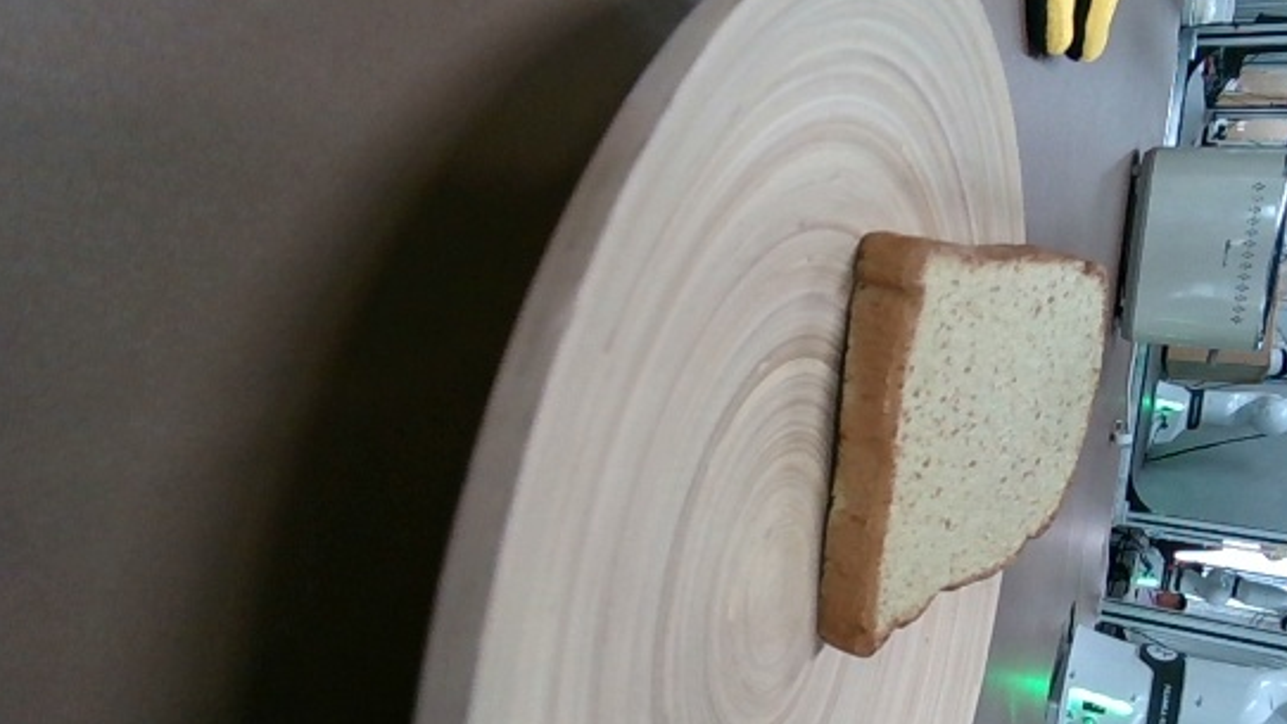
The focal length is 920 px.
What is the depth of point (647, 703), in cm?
17.5
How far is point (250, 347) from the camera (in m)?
0.10
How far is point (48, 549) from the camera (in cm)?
8.7
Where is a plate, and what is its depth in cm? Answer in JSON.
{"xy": [706, 680], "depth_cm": 20.2}
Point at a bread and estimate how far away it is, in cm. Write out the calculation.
Position in the image: (977, 440)
Edges: (947, 590), (987, 246)
Apparent size = sqrt((987 - 947)**2 + (590 - 246)**2) = 346 px
Physical size ~ 10.5 cm
Distance = focal length * physical size / apparent size = 920 * 10.5 / 346 = 27.9 cm
